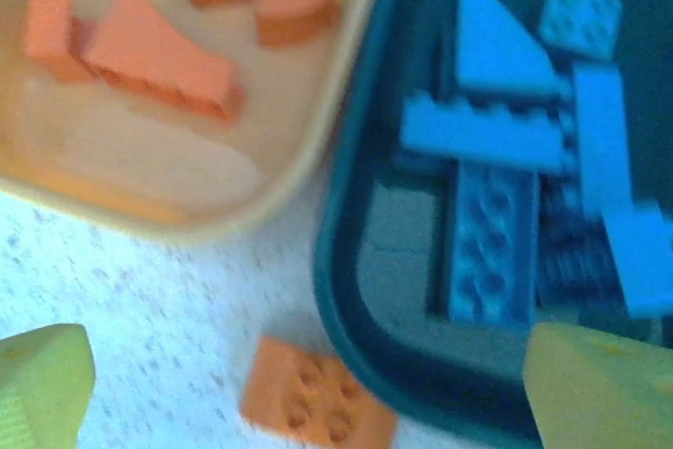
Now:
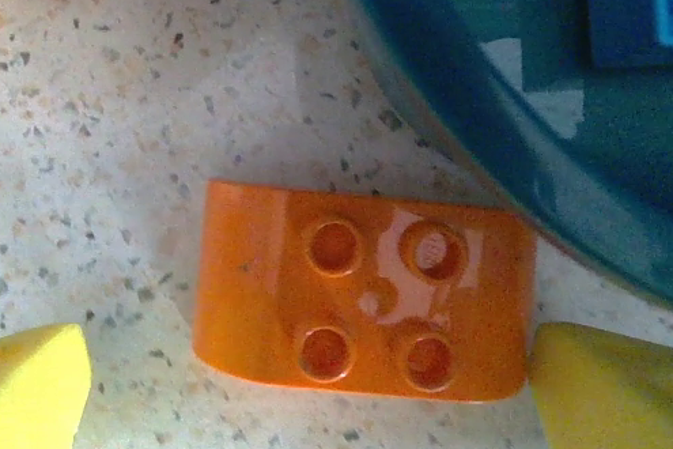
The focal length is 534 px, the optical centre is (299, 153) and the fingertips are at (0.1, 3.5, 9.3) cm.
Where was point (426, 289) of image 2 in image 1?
[343, 400]
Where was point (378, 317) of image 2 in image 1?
[321, 407]
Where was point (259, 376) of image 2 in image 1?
[265, 423]
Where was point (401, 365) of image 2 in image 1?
[327, 430]
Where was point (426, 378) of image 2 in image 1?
[336, 438]
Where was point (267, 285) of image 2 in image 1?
[278, 385]
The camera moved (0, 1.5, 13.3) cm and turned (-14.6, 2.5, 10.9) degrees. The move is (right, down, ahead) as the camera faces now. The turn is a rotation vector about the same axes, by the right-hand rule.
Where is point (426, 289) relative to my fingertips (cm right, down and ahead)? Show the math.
In image 1: (343, 400)
Lens distortion: small
Corrected for the turn = (343, 400) rotated by (14.6, -2.5, -10.9) degrees = (347, 240)
Shift in x = 347 - 426 = -79 px
Pixels from centre = 347 - 299 = 48 px
Depth = (focal length × move right - pixels from centre × move ahead) / shift = (534 × 0 - 48 × 13.3) / (-79) = (0 - 638.4) / (-79) = -638.4 / (-79) = 8.1 cm
Right of the camera = (x - centre x) × depth / focal length = (426 - 299) × 8.1 / 534 = 1.9 cm
Down from the camera = (y - centre y) × depth / focal length = (289 - 153) × 8.1 / 534 = 2.1 cm
Offset = (right, down, depth) - fingertips = (1.9, 2.1, 8.1) - (0.1, 3.5, 9.3) = (1.8, -1.4, -1.2) cm
Would the fingertips close on that exact spot? maybe
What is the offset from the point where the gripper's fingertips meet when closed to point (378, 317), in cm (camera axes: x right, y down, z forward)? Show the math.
In image 1: (321, 407)
Lens distortion: too large to triangulate
Depth ≈ 8.3 cm
Right of the camera = (x - centre x) × depth / focal length = (378 - 299) × 8.3 / 534 = 1.2 cm
Down from the camera = (y - centre y) × depth / focal length = (317 - 153) × 8.3 / 534 = 2.5 cm
Offset = (right, down, depth) - fingertips = (1.2, 2.5, 8.3) - (0.1, 3.5, 9.3) = (1.1, -1.0, -1.0) cm
Would the fingertips close on that exact spot? maybe
